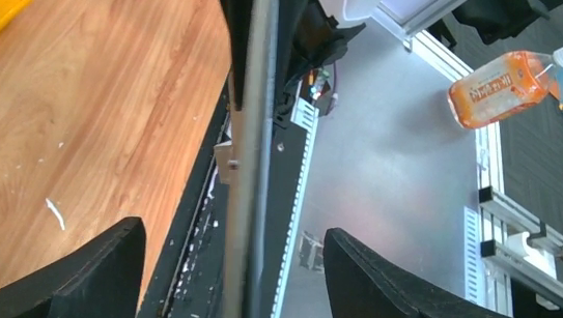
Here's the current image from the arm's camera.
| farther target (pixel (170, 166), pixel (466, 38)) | pixel (466, 38) |
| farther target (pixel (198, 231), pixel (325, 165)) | pixel (325, 165) |
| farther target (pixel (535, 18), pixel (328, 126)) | pixel (535, 18) |
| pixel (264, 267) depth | 0.52 m |
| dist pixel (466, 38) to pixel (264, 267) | 2.67 m |
